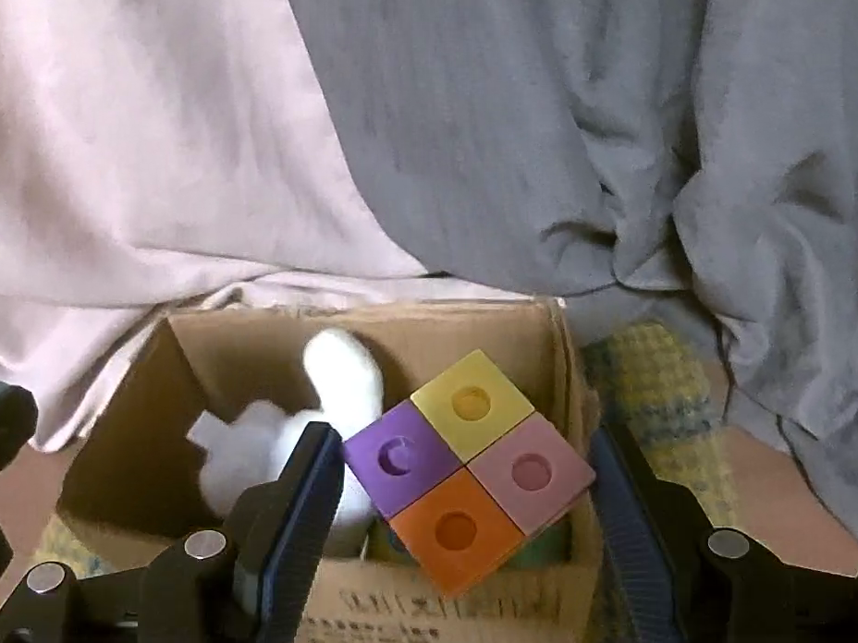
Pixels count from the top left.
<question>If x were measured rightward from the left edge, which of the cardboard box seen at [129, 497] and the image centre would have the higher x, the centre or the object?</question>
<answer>the centre</answer>
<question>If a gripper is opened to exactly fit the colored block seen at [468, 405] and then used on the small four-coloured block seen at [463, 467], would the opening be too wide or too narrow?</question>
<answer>too narrow</answer>
